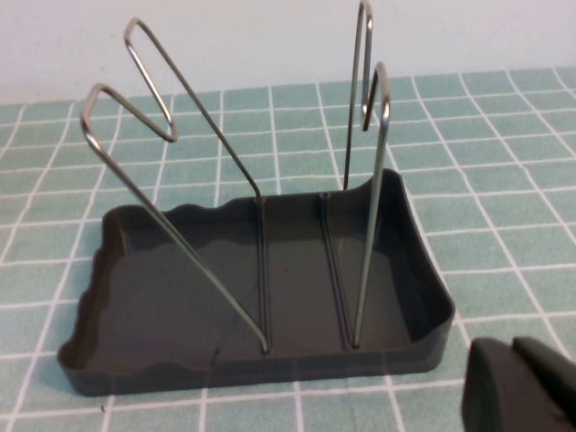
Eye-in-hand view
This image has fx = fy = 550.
Operator: For this image, determine the depth of pixel <424, 341>. Give it in inches. Just the number.
Robot: 12.0
Operator: The rack at pixel <179, 273> is how far from the camera? Give it in inches. Just the number.
Robot: 15.0
Operator: Checking: how far is pixel <200, 169> from my camera right now? Give it in inches. Just the number.
Robot: 19.2
